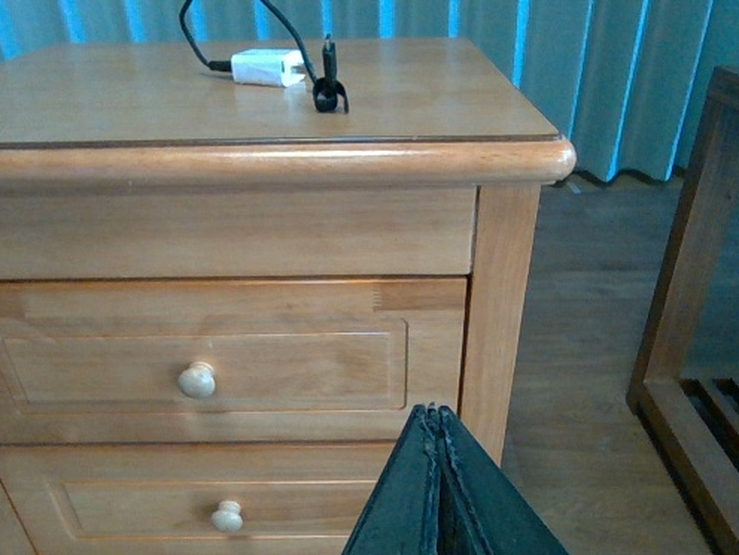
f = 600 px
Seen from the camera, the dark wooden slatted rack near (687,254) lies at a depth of 707mm.
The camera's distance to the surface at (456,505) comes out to 75mm.
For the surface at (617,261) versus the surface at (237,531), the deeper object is the surface at (617,261).
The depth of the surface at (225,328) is 406mm.
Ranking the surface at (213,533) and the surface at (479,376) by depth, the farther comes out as the surface at (213,533).
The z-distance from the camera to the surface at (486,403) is 442mm.
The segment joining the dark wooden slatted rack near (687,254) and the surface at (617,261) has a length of 545mm.
